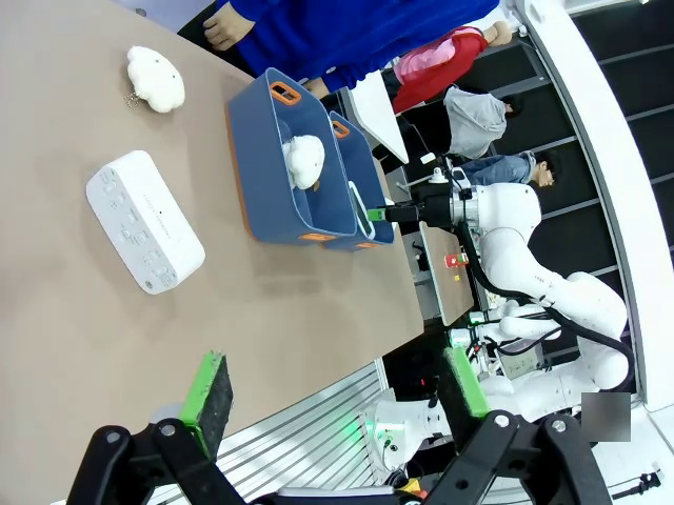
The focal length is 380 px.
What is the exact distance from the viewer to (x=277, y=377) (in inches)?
20.43

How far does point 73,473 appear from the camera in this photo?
0.233m

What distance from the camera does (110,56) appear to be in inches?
14.85

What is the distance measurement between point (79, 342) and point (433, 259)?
1.946 metres

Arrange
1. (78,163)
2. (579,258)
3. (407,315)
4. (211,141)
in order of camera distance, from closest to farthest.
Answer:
(78,163) < (211,141) < (407,315) < (579,258)

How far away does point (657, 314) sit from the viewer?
10.386ft

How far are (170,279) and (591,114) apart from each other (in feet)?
14.555

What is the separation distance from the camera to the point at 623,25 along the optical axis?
286.0cm

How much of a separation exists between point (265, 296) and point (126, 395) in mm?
268

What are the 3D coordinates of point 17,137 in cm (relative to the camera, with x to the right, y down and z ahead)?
(-30.6, -11.6, 26.0)

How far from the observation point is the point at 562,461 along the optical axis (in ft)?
0.257

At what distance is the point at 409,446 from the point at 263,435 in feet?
1.687

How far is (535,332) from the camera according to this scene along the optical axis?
1807 mm

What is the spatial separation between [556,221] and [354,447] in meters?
4.024

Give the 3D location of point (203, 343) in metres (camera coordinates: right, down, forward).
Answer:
(-0.155, 0.100, 0.421)

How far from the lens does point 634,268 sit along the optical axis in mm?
3283

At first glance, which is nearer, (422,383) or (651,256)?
(422,383)

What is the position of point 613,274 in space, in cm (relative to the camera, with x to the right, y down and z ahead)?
(322.1, 18.5, 363.3)

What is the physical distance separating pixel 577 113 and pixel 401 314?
3816 millimetres

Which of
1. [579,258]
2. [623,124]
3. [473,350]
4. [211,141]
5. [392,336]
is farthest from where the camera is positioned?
[579,258]

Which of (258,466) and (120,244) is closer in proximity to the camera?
(120,244)

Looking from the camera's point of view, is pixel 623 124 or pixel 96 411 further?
pixel 623 124

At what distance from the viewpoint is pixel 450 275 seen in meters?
2.323
